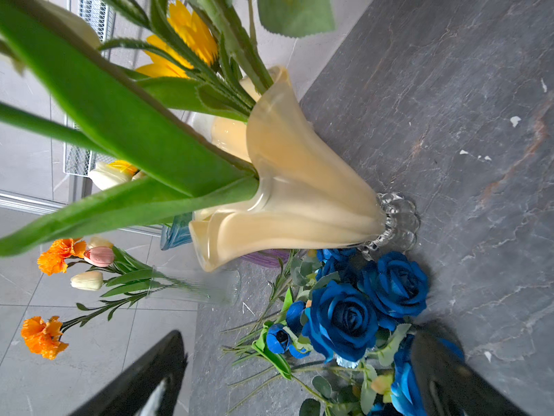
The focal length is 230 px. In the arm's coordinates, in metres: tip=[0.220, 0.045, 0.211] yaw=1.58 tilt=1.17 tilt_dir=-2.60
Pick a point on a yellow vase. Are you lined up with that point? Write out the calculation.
Yellow vase: at (313, 207)
Where the gripper would land if it went straight down: (475, 336)
Error right in the picture ≈ -0.033 m
Error up in the picture ≈ 0.080 m
Picture right, in the arm's axes = (cos(yaw), sin(yaw)) = (cos(1.58), sin(1.58)) = (-0.009, 1.000)
Picture up, in the arm's axes = (-sin(yaw), cos(yaw)) = (-1.000, -0.009)
Move = error right × picture right + error up × picture up = -0.033 × (-0.009, 1.000) + 0.080 × (-1.000, -0.009) = (-0.080, -0.034) m
Target = tip + move = (0.220, 0.045) + (-0.080, -0.034) = (0.140, 0.011) m
Distance to move = √((-0.080)² + (-0.034)²) = 0.087 m
Lined up (within 0.02 m)? 0.087 ≥ 0.02, so no
